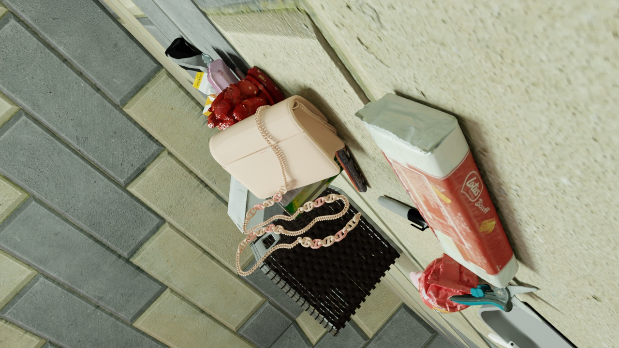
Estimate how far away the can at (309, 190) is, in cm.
67.5
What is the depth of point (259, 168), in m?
0.488
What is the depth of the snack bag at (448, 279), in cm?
66.9
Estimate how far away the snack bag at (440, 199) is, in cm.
38.4
